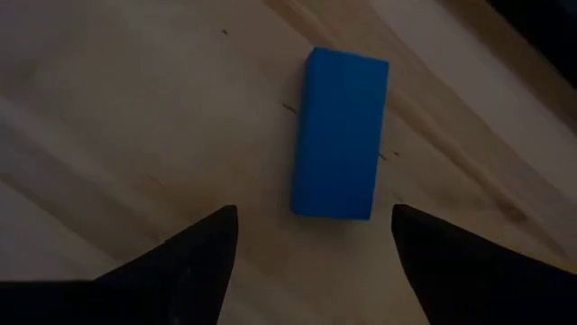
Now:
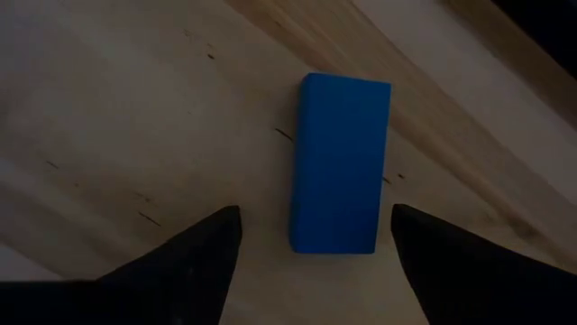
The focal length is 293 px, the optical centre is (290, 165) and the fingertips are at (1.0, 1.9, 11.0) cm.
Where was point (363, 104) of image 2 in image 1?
[363, 78]
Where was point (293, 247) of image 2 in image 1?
[294, 209]
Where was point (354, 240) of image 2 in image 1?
[351, 207]
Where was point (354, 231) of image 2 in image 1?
[351, 199]
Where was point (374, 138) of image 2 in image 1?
[372, 110]
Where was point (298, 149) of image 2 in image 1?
[302, 122]
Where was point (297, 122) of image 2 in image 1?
[302, 97]
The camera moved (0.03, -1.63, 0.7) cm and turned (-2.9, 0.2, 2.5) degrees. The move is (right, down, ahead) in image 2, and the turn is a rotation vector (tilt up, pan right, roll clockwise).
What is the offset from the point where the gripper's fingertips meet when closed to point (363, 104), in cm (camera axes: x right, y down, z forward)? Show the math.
Match in image 1: (363, 78)
Lens distortion: small
Without the rotation = (363, 78) rotated by (2.9, -0.2, -2.5) degrees = (359, 59)
Disparity in y = 59 - 104 = -45 px
Pixels from centre = 59 - 165 = -106 px
Depth = (focal length * move down - pixels from centre * move ahead) / disparity = (293 * (-1.63) - (-106) * 0.7) / (-45) = (-477.59 - (-74.2)) / (-45) = -403.39 / (-45) = 9.0 cm
Right of the camera = (x - centre x) * depth / focal length = (363 - 290) * 9.0 / 293 = 2.2 cm
Down from the camera = (y - centre y) * depth / focal length = (104 - 165) * 9.0 / 293 = -1.9 cm
Offset = (right, down, depth) - fingertips = (2.2, -1.9, 9.0) - (1.0, 1.9, 11.0) = (1.2, -3.8, -2.0) cm
If I closed now, would that point be between the fingertips? no
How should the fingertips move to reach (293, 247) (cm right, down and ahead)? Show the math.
Match in image 1: (294, 209)
Lens distortion: small
Without the rotation = (294, 209) rotated by (2.9, -0.2, -2.5) degrees = (295, 194)
Disparity in y = 194 - 247 = -53 px
Pixels from centre = 194 - 165 = 29 px
Depth = (focal length * move down - pixels from centre * move ahead) / disparity = (293 * (-1.63) - 29 * 0.7) / (-53) = (-477.59 - 20.3) / (-53) = -497.89 / (-53) = 9.4 cm
Right of the camera = (x - centre x) * depth / focal length = (293 - 290) * 9.4 / 293 = 0.1 cm
Down from the camera = (y - centre y) * depth / focal length = (247 - 165) * 9.4 / 293 = 2.6 cm
Offset = (right, down, depth) - fingertips = (0.1, 2.6, 9.4) - (1.0, 1.9, 11.0) = (-0.9, 0.7, -1.6) cm
If I closed now, would that point be between the fingertips? yes
